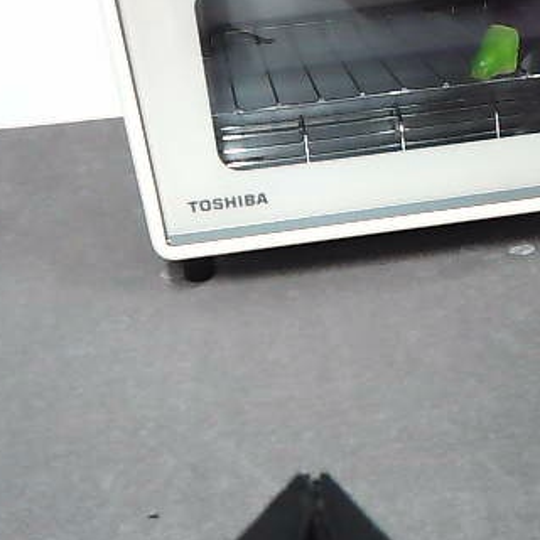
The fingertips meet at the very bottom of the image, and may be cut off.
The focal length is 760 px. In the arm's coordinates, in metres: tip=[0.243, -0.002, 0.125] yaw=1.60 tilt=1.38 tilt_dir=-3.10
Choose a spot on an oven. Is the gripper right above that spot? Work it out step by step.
Oven: pixel (537, 78)
Where the gripper would land: below the picture
Offset right in the picture ≈ 0.112 m
Offset up in the picture ≈ 0.313 m
Picture right, in the arm's axes = (cos(yaw), sin(yaw)) = (cos(1.60), sin(1.60)) = (-0.029, 1.000)
Picture up, in the arm's axes = (-sin(yaw), cos(yaw)) = (-1.000, -0.029)
Move = offset right × picture right + offset up × picture up = 0.112 × (-0.029, 1.000) + 0.313 × (-1.000, -0.029) = (-0.316, 0.103) m
Goal = tip + move = (0.243, -0.002) + (-0.316, 0.103) = (-0.073, 0.101) m
Length of the move = √((-0.316)² + 0.103²) = 0.332 m
Lined up (within 0.02 m)? 0.332 ≥ 0.02, so no
